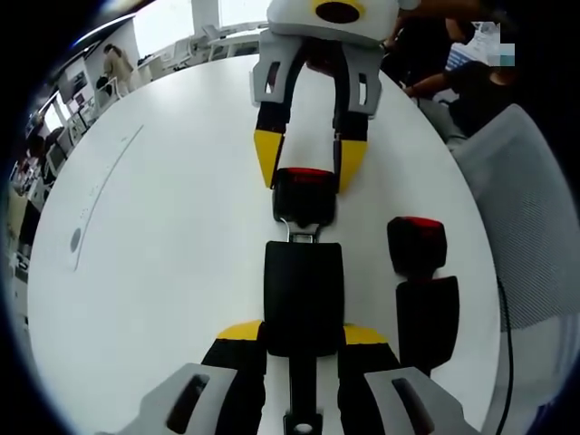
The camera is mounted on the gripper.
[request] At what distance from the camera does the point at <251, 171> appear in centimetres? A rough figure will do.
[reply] 18 centimeters
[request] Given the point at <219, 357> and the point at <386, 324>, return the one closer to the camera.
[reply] The point at <219, 357>
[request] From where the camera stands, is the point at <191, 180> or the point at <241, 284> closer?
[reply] The point at <241, 284>
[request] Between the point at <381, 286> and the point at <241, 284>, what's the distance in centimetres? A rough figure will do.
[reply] 11 centimeters
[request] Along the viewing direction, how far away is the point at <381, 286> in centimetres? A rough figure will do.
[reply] 14 centimeters
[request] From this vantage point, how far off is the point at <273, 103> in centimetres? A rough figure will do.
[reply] 12 centimeters
